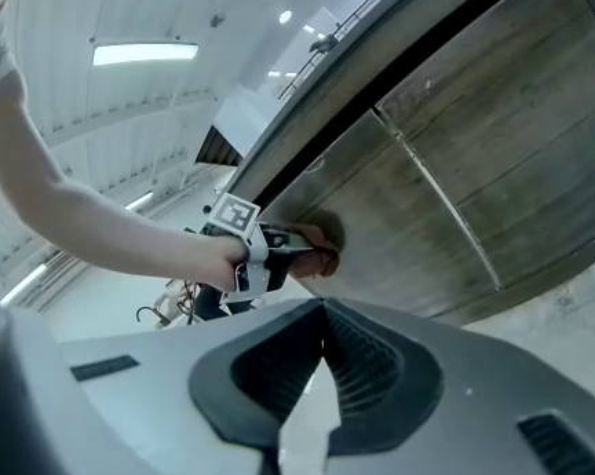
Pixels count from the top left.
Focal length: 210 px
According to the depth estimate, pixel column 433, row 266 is 357 millimeters from the camera.
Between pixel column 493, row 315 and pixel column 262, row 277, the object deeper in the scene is pixel column 493, row 315.
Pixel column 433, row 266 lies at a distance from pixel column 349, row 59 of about 385 millimeters.
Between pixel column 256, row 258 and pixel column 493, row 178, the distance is 375 millimeters.
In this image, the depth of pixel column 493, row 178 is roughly 218 millimeters.
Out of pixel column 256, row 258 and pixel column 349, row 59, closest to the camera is pixel column 349, row 59.
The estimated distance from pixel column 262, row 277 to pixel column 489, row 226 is 380 millimeters.
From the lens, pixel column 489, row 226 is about 263 millimeters away.
